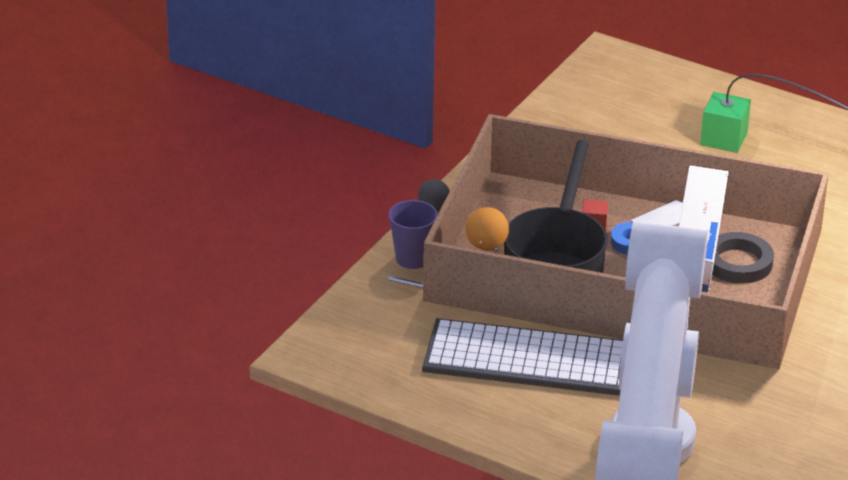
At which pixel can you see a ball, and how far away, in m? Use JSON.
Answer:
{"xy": [433, 193], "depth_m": 4.562}

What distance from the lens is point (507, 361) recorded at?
4.24m

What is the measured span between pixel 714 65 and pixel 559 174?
1.90 m

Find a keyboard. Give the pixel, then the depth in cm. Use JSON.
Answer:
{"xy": [524, 356], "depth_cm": 425.2}

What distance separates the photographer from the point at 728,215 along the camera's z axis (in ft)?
15.08

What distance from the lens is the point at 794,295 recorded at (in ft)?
14.04

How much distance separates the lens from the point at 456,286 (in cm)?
435.6

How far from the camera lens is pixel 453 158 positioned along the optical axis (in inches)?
241.34

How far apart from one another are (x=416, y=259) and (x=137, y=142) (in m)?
1.86

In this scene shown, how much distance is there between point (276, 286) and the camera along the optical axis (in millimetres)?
5727

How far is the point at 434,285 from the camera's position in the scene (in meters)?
4.37

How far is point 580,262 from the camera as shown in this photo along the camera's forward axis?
447.5 centimetres

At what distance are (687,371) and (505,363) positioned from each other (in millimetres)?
384

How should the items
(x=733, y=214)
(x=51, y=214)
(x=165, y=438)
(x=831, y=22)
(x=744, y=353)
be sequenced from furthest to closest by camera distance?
(x=831, y=22) → (x=51, y=214) → (x=165, y=438) → (x=733, y=214) → (x=744, y=353)

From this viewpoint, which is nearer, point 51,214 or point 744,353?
point 744,353

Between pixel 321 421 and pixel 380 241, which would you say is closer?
pixel 380 241

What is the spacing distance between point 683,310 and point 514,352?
20.61 inches

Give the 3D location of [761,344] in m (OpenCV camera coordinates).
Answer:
(0.542, 0.168, 4.242)

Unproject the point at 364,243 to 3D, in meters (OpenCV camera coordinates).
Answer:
(-0.132, 0.008, 5.858)
